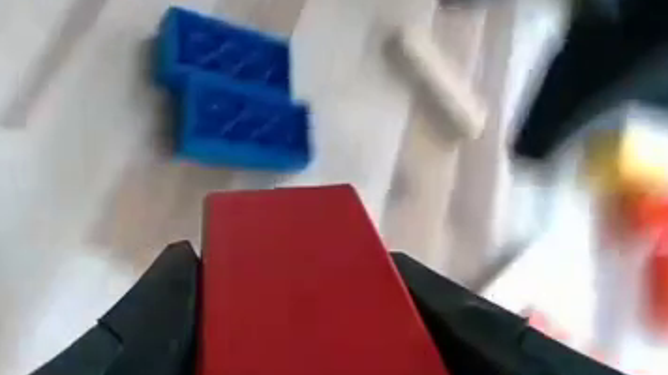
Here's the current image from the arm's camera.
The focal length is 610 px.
Q1. Camera distance of point (280, 62) in inches? Answer in a sentence.
A1. The estimated depth of point (280, 62) from the camera is 12 in.

Q2. the red block located at (314, 317) further from lens than point (637, 344)
A2. no

Q3. Checking: how far is point (411, 220) from my camera right now in inches? Answer in a sentence.
A3. The estimated depth of point (411, 220) from the camera is 14 in.

Q4. Camera-to-point (620, 323) range in inches? Answer in a sentence.
A4. From the viewpoint of this photo, point (620, 323) is 17 in away.

Q5. How far is the red block located at (314, 317) located from point (637, 344) in inches? Answer in a sentence.
A5. In the real scene, the red block located at (314, 317) and point (637, 344) are separated by 17 in, point to point.

